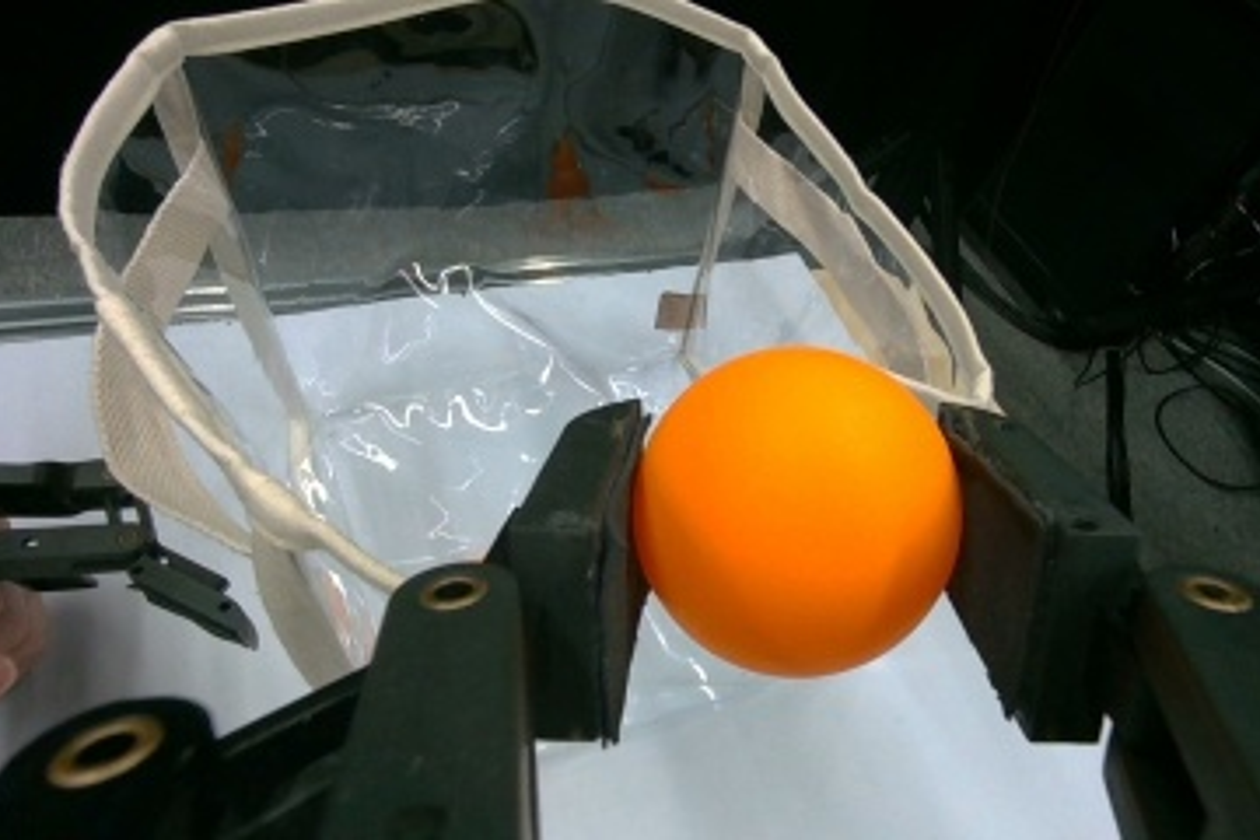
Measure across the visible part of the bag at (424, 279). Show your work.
Real size ≈ 24.2 cm
Opposite edges: (99, 414), (814, 119)
Size in pixels = √((814 − 99)² + (414 − 119)²) = 773 px
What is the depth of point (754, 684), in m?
0.363
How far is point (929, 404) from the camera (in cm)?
21.7
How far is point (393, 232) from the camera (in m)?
0.362
